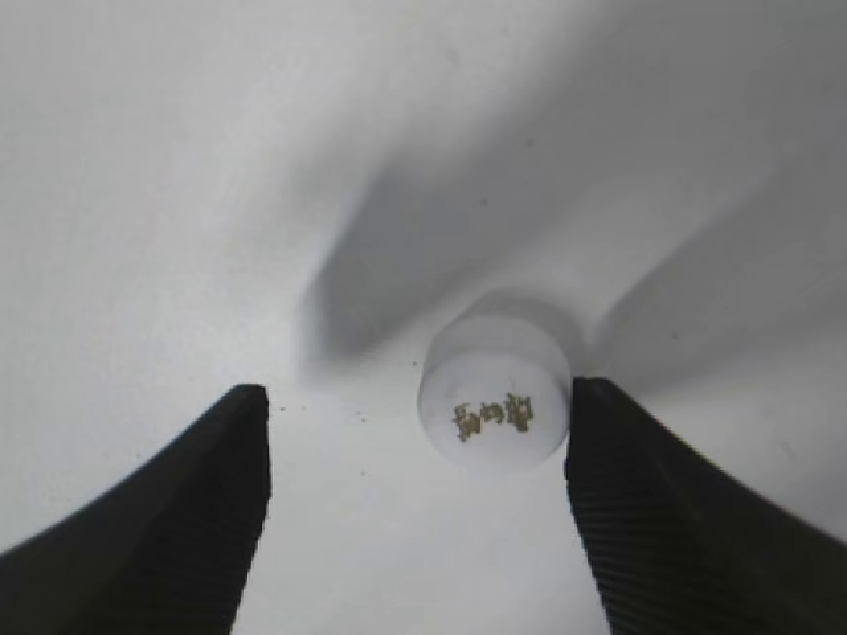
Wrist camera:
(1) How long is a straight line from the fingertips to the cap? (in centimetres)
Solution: roughly 2.3 centimeters
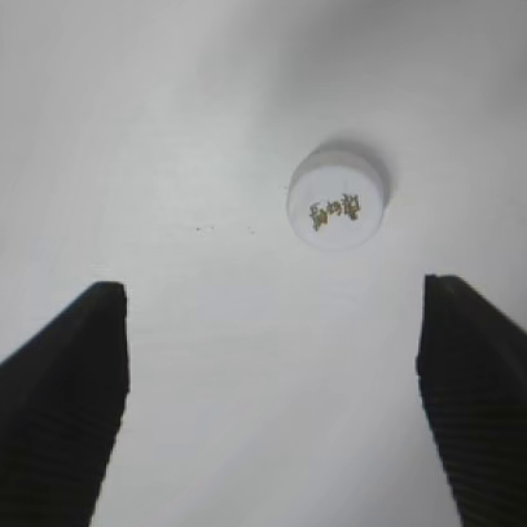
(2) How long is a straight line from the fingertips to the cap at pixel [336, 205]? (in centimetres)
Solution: roughly 5.3 centimeters
